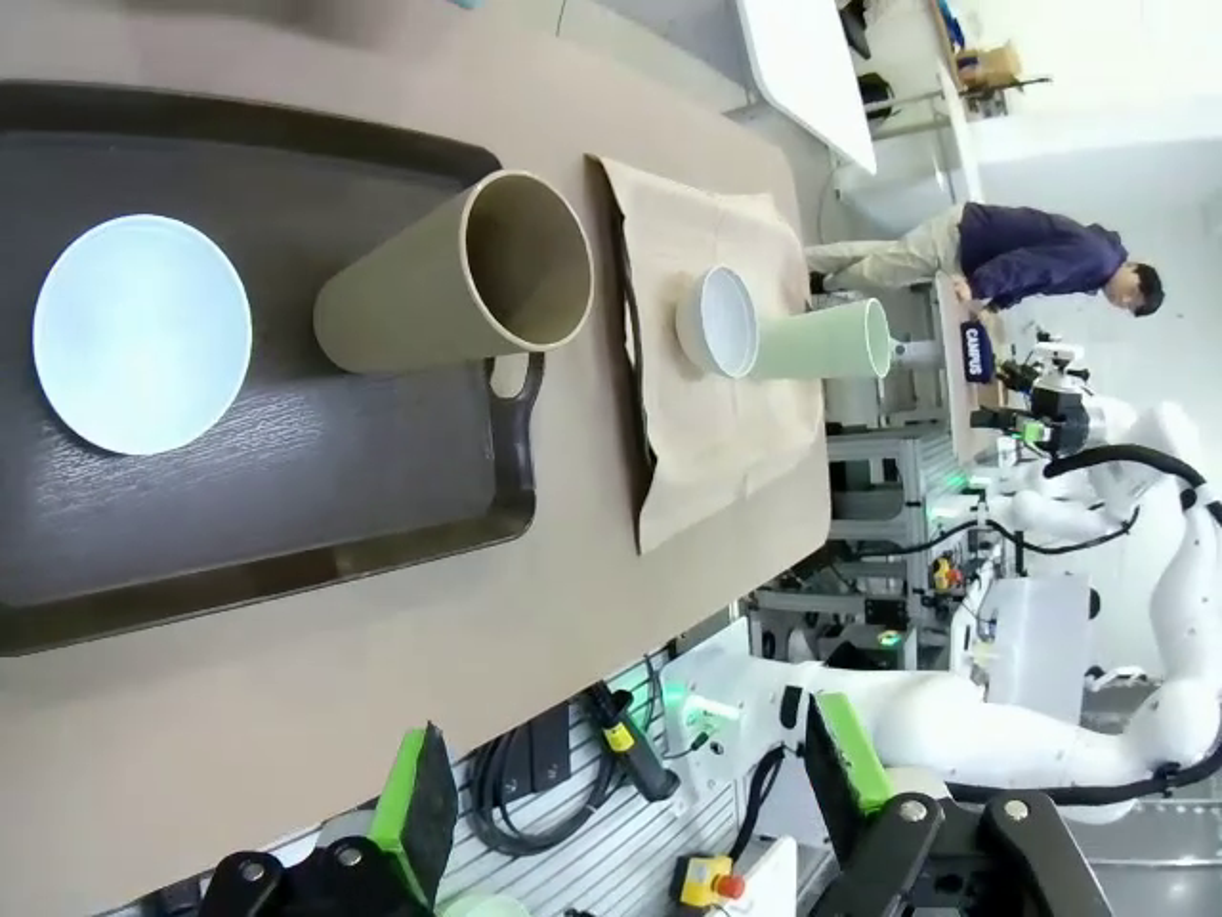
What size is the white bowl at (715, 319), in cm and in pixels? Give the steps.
Real size: about 11.2 cm
Edge pixels: (717, 268), (717, 373)
Size in the image = 373 - 268 = 105 px
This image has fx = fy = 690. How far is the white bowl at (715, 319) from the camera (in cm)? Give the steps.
Depth = focal length * real size / size in the image = 690 * 11.2 / 105 = 73.6 cm
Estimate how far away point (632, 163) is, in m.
0.723
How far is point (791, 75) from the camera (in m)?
1.199
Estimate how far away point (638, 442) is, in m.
0.716
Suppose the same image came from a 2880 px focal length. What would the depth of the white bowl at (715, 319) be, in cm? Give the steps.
Depth = focal length * real size / size in the image = 2880 * 11.2 / 105 = 307.2 cm
